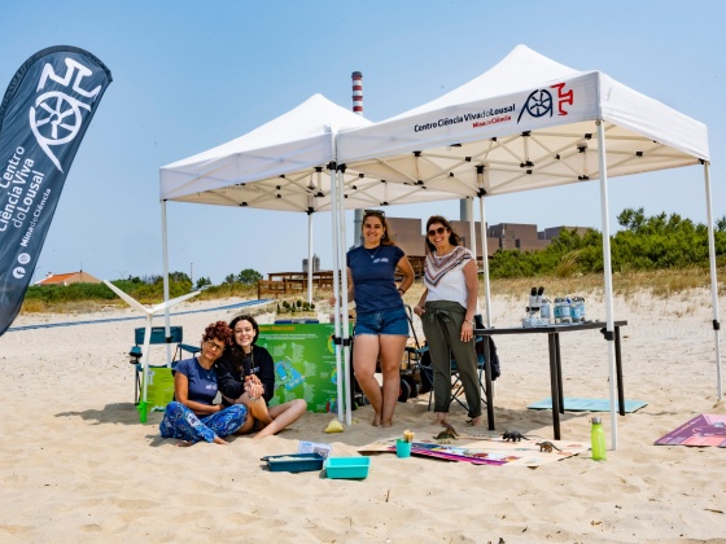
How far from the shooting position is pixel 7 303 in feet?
23.0

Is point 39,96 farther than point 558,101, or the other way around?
point 39,96

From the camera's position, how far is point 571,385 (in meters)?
8.17

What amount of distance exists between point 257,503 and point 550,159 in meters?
4.62

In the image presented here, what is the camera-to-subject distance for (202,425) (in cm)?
513

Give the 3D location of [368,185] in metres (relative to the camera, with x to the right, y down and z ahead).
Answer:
(0.06, -0.97, 8.47)

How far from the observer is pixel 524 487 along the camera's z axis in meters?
3.84

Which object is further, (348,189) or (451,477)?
(348,189)

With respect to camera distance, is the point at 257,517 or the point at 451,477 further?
the point at 451,477

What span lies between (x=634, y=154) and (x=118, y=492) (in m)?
5.06

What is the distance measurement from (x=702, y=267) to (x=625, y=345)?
830 cm

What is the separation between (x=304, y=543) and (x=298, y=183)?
18.9 ft

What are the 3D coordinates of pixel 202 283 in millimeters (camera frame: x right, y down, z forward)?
(-7800, 537, 36583)

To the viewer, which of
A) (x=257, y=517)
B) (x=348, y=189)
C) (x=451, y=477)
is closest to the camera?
(x=257, y=517)

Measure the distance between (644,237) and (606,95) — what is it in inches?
762

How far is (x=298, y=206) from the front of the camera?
29.7 ft

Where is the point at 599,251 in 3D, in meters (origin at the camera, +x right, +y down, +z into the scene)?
(7.07, -0.60, 22.60)

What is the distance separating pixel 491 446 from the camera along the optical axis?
16.0 feet

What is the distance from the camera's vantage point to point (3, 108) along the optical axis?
23.2ft

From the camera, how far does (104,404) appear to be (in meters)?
7.52

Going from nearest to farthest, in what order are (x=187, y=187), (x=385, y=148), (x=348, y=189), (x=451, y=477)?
(x=451, y=477), (x=385, y=148), (x=187, y=187), (x=348, y=189)

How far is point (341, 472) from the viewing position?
13.6ft

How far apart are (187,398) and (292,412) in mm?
767
